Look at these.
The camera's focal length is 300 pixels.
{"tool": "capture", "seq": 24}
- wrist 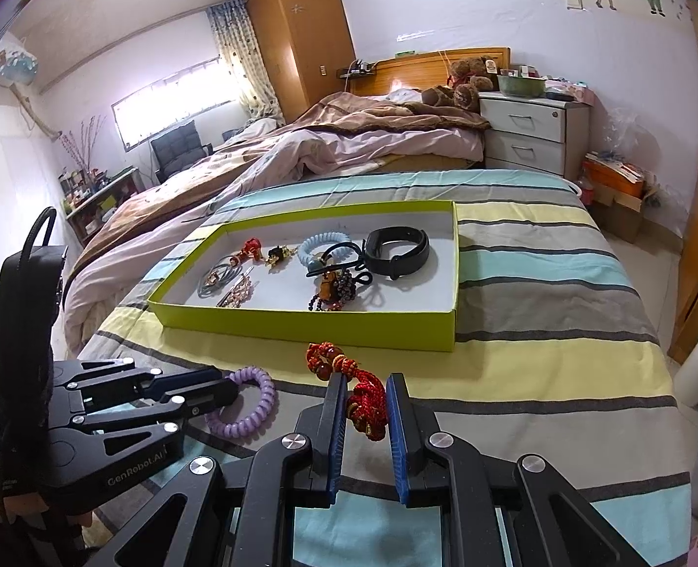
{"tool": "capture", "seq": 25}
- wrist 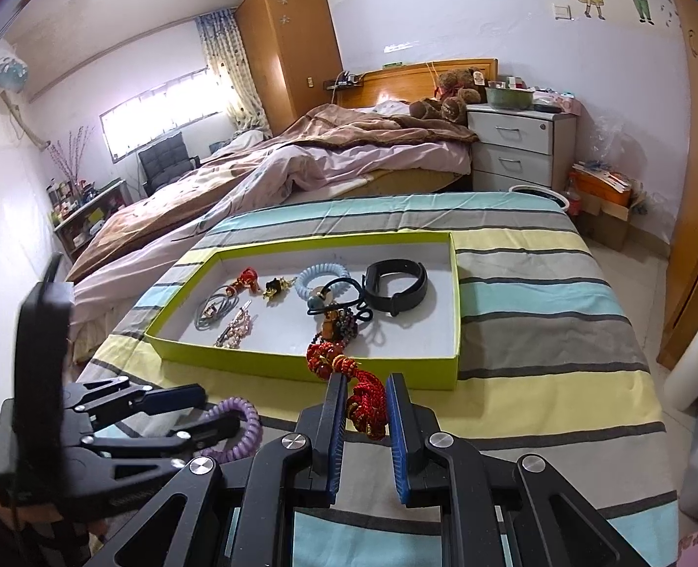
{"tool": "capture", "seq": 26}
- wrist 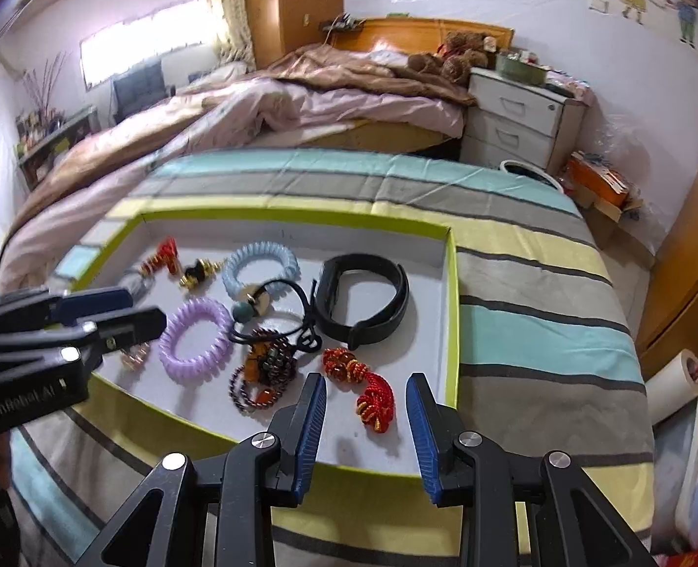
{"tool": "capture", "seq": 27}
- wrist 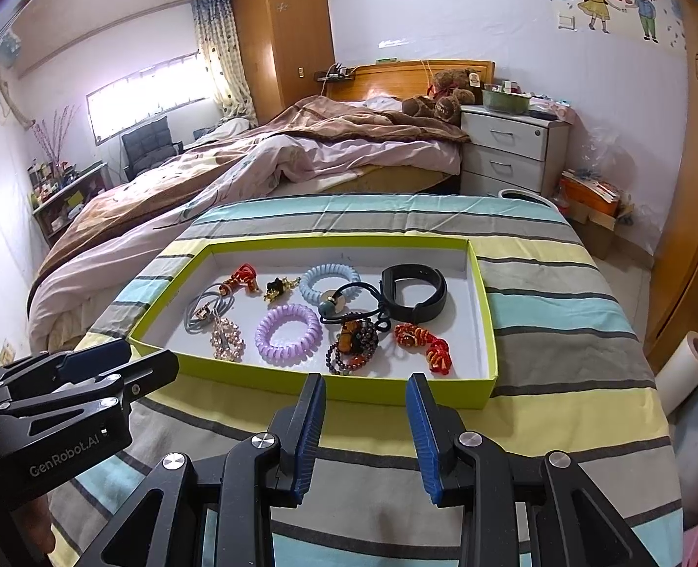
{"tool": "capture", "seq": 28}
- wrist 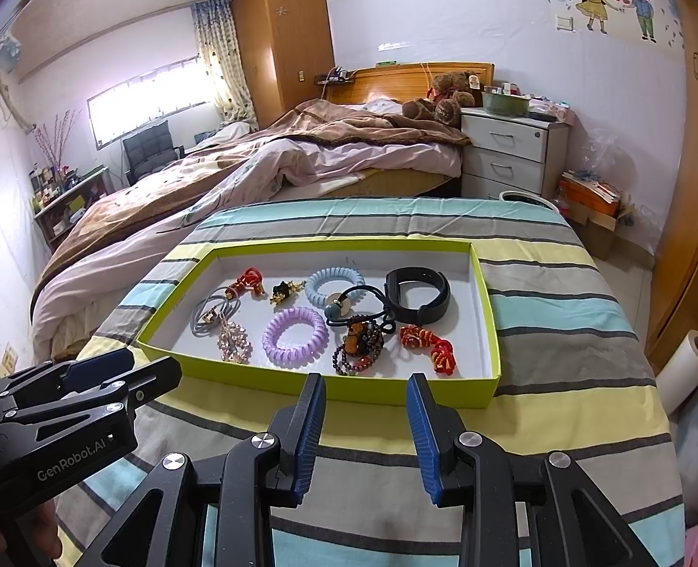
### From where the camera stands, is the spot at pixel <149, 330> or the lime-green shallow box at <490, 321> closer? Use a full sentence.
Of the lime-green shallow box at <490, 321> and the spot at pixel <149, 330>, the one nearer the lens is the lime-green shallow box at <490, 321>.

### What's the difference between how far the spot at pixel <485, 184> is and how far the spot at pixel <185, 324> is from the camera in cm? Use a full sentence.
The offset in depth of the spot at pixel <485, 184> relative to the spot at pixel <185, 324> is 91.0 cm.

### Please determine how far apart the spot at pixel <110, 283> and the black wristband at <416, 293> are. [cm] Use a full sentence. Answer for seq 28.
From the spot at pixel <110, 283> to the black wristband at <416, 293> it is 70.3 cm.

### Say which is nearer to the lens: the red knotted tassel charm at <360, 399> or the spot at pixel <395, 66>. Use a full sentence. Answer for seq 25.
Depth-wise, of the red knotted tassel charm at <360, 399> and the spot at pixel <395, 66>, the nearer is the red knotted tassel charm at <360, 399>.

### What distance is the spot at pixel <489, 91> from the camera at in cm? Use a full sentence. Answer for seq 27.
The spot at pixel <489, 91> sits 94.1 cm from the camera.

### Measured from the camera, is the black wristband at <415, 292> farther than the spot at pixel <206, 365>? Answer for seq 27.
Yes.

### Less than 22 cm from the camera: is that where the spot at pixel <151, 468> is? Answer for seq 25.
Yes.

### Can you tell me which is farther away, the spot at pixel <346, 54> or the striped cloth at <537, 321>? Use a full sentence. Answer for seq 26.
Comparing the spot at pixel <346, 54> with the striped cloth at <537, 321>, the object at greater depth is the spot at pixel <346, 54>.

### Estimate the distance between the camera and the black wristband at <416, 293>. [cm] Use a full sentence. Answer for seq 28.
The black wristband at <416, 293> sits 25.8 cm from the camera.

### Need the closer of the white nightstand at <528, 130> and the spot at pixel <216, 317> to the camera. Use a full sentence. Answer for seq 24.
Out of the white nightstand at <528, 130> and the spot at pixel <216, 317>, closest to the camera is the spot at pixel <216, 317>.

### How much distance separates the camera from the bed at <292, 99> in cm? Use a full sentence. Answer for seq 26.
From where the picture was taken, the bed at <292, 99> is about 73.1 cm away.

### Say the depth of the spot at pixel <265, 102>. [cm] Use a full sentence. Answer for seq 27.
The distance between the camera and the spot at pixel <265, 102> comes out to 222.3 cm.

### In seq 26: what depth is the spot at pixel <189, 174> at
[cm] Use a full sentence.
The distance between the camera and the spot at pixel <189, 174> comes out to 34.9 cm.

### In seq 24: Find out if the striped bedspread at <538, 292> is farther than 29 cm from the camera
No.

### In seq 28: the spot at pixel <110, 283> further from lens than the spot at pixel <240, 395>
Yes.

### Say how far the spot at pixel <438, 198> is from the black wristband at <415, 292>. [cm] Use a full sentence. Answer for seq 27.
The real-world distance between the spot at pixel <438, 198> and the black wristband at <415, 292> is approximately 20.5 cm.

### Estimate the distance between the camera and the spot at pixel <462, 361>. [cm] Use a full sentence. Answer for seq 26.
The camera is separated from the spot at pixel <462, 361> by 15.3 cm.

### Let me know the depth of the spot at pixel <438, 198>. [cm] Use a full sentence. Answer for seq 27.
The spot at pixel <438, 198> appears at a camera distance of 39.8 cm.

